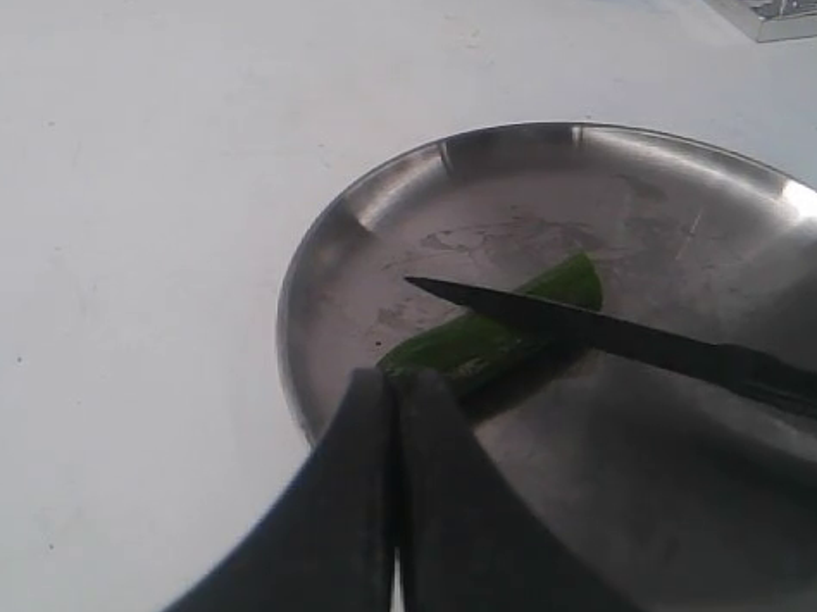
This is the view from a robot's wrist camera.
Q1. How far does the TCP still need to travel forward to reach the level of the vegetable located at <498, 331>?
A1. about 17.1 centimetres

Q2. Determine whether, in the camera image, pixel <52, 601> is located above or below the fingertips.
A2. below

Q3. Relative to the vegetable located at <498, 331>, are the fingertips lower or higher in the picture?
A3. lower

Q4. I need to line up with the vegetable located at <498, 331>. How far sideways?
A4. right by 4.0 centimetres

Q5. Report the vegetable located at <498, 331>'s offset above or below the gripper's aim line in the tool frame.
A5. down by 7.9 centimetres

